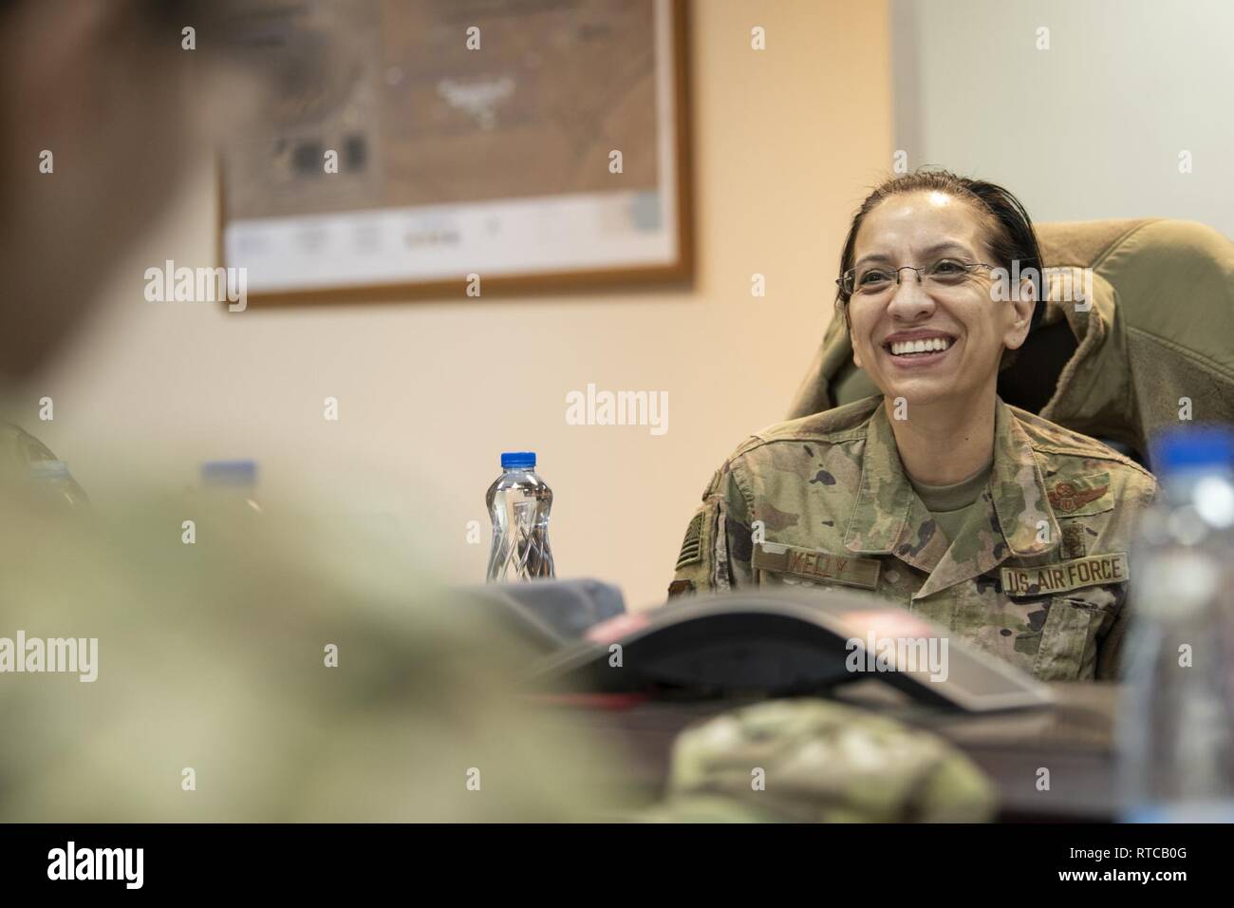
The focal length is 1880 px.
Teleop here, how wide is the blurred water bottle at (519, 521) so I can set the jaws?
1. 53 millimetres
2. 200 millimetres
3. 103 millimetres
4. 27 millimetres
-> 1. 53 millimetres
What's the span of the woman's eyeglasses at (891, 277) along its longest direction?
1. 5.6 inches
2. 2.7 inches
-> 1. 5.6 inches
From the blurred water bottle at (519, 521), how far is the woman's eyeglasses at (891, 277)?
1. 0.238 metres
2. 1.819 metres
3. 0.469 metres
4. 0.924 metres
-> 3. 0.469 metres
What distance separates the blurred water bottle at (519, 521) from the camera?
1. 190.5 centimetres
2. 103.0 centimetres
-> 1. 190.5 centimetres
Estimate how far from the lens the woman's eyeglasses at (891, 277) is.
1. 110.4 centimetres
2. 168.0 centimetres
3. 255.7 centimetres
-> 2. 168.0 centimetres
